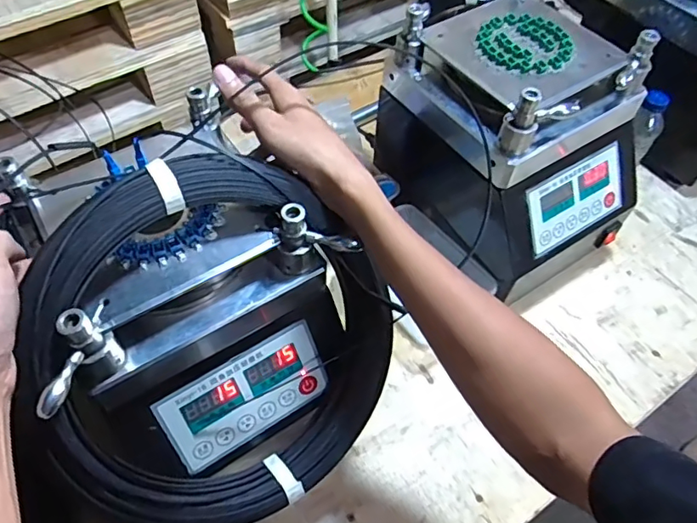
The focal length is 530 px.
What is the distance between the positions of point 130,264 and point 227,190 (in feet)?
0.32

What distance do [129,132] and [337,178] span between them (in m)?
0.68

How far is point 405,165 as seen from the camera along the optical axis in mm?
732

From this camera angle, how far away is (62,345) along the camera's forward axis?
358mm

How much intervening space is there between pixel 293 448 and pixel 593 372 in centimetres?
40.4

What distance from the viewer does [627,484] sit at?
30.7cm

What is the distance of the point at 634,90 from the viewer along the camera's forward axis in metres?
0.60

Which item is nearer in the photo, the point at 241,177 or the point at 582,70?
the point at 241,177

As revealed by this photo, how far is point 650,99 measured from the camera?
73.1 centimetres

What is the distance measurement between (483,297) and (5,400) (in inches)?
13.23

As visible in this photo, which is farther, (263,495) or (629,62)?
(629,62)

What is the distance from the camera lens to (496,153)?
557 millimetres

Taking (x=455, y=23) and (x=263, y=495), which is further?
(x=455, y=23)

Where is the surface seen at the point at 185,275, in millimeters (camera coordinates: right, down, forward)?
(-127, 11, 408)

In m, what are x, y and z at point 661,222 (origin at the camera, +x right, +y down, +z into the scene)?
(0.481, -0.060, 0.828)

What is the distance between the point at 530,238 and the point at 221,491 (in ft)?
1.39

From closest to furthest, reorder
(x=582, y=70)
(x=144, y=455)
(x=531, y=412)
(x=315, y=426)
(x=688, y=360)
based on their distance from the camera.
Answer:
(x=531, y=412), (x=144, y=455), (x=315, y=426), (x=582, y=70), (x=688, y=360)

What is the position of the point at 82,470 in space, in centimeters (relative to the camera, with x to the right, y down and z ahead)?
(-19.5, 15.3, 37.9)

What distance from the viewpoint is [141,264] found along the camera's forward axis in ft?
1.34

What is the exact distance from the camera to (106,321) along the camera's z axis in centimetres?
38.2

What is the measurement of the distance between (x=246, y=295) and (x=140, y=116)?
0.66m

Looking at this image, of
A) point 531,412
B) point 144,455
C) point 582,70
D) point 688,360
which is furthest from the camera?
point 688,360

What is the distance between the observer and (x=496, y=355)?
1.239 ft
